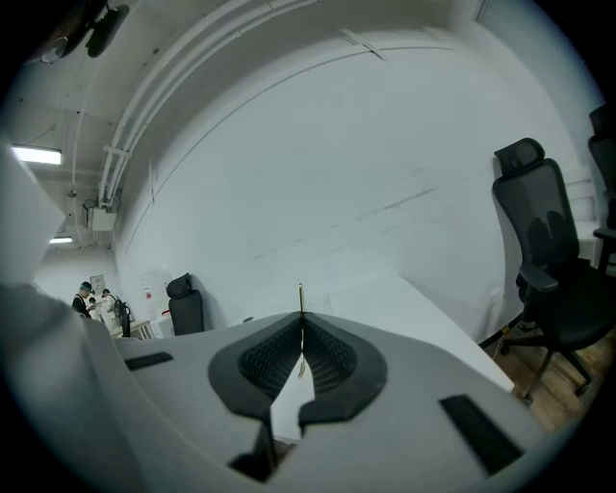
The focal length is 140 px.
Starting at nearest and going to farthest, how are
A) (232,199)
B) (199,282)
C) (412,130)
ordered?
1. (412,130)
2. (232,199)
3. (199,282)

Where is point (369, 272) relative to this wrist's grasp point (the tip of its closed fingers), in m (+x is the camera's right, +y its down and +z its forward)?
(0.298, 0.083, 0.546)

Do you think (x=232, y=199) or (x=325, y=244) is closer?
(x=325, y=244)

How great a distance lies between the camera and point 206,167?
89.6 cm

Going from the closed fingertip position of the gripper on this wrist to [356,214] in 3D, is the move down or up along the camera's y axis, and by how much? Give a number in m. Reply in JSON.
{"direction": "up", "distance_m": 0.188}

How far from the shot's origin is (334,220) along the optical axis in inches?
26.78

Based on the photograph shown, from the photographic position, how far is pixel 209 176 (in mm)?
889

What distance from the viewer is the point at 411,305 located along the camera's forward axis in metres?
0.36

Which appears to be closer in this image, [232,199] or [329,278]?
[329,278]

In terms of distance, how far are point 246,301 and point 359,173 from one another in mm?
974

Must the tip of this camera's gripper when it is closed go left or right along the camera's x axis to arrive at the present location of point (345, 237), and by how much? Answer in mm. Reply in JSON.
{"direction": "right", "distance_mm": 183}

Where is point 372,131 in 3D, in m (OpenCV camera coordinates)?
(0.329, -0.564, 0.592)

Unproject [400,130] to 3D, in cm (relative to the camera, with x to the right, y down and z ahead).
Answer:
(47.1, -57.0, 55.0)

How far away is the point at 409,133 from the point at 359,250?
660 mm

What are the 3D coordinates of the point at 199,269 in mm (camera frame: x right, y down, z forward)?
(-835, 201, 968)

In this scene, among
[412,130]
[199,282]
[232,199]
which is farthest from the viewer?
[199,282]

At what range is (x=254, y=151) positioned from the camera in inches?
30.53

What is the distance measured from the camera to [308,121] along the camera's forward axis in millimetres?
675

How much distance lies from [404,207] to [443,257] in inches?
12.32

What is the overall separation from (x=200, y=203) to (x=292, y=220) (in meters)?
0.76

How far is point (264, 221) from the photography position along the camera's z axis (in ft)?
2.57

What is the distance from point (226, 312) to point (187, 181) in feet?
3.65

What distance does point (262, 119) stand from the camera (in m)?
0.75

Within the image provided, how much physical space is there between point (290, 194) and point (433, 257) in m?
0.78

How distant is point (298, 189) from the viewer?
0.72 metres

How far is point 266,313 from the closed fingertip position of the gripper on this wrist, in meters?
0.74
